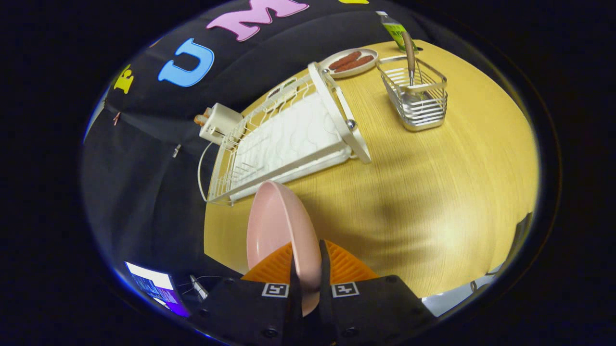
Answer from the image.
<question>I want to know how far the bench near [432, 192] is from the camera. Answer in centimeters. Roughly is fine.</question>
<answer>Roughly 15 cm from the viewpoint.</answer>
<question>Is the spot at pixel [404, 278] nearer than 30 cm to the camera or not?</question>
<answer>Yes</answer>
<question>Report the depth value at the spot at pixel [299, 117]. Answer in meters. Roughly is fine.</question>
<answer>Somewhere near 0.36 m.</answer>
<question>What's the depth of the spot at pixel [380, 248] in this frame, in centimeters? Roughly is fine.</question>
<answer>Approximately 17 cm.</answer>
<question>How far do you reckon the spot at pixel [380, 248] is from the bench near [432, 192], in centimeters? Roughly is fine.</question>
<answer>About 10 cm apart.</answer>
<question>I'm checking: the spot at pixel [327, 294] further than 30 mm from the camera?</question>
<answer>Yes</answer>
